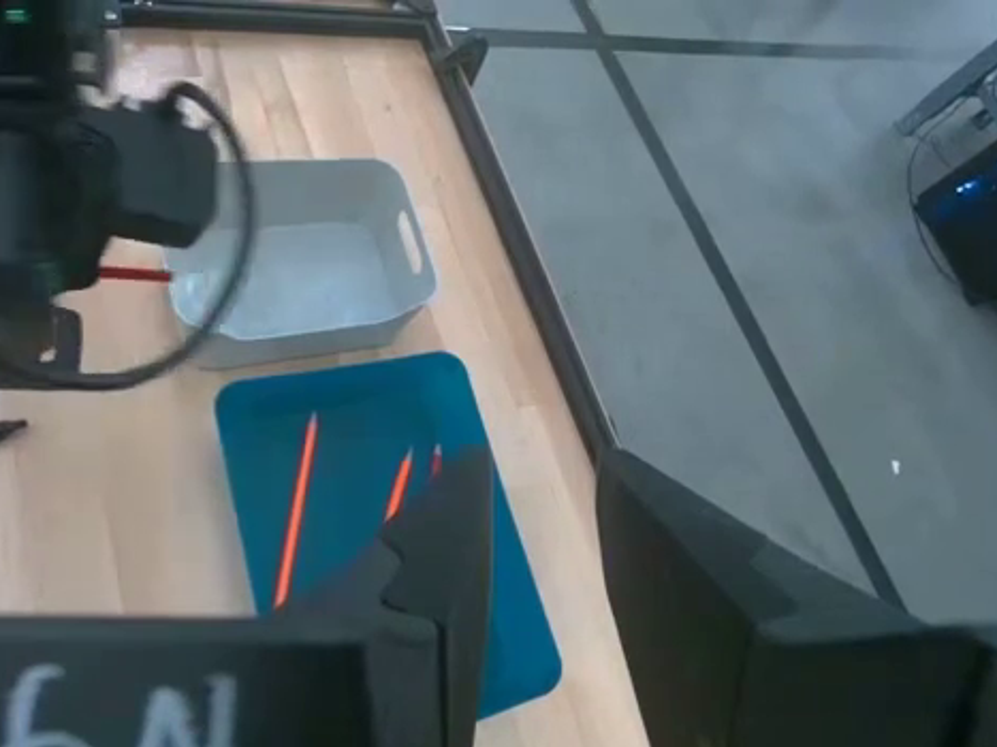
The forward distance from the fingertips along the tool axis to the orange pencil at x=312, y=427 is 39.3 cm.
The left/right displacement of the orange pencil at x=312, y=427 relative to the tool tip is 13.4 cm left.
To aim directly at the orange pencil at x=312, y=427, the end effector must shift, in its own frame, down.
